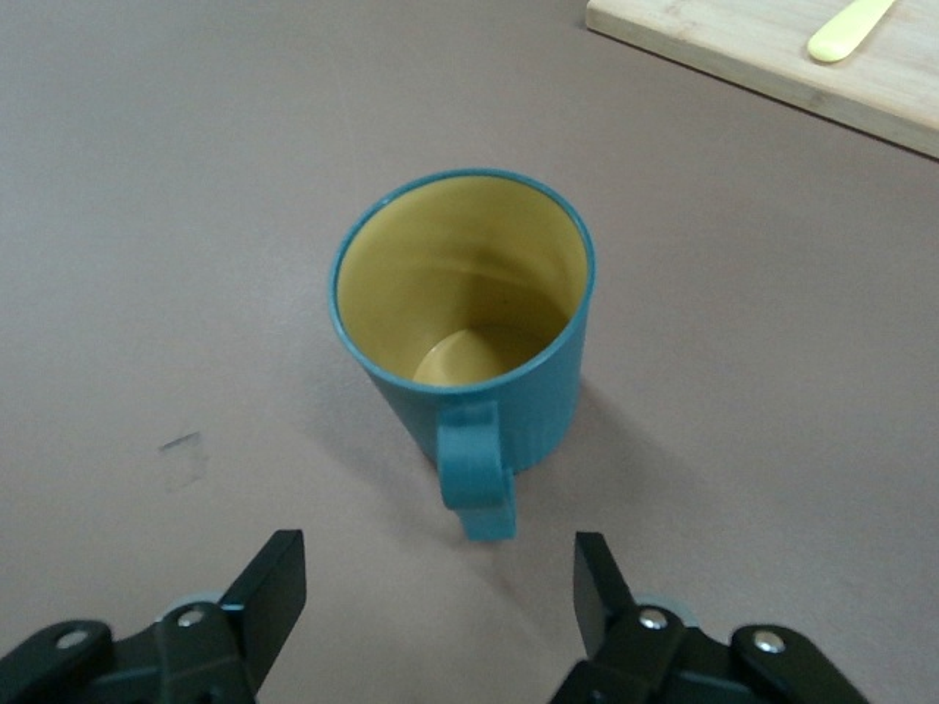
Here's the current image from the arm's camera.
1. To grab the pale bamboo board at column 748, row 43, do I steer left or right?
With the gripper as reference, the pale bamboo board at column 748, row 43 sits to the right.
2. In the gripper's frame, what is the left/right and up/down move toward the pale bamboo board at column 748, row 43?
The sideways and vertical offset from the gripper's axis to the pale bamboo board at column 748, row 43 is 7 in to the right and 9 in up.
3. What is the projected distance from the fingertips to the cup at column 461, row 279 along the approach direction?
The gripper's remaining advance to be level with the cup at column 461, row 279 is 3 in.
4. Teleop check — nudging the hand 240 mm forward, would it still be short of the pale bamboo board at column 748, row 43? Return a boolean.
false
